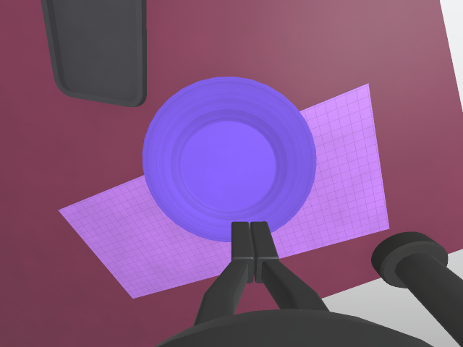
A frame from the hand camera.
Operator: Looking at the image, is the plate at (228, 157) situated on the gripper's left or right?
A: left
B: right
Robot: A
Operator: Looking at the image, is the point at (126, 21) situated on the gripper's left or right?
A: right
B: left
Robot: B
Operator: Looking at the image, is the tray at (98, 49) situated on the gripper's left or right?
A: left
B: right
Robot: A
Operator: Looking at the image, is the point at (175, 63) situated on the gripper's left or right?
A: right
B: left
Robot: B
Operator: Looking at the image, is the point at (138, 104) situated on the gripper's left or right?
A: right
B: left
Robot: B
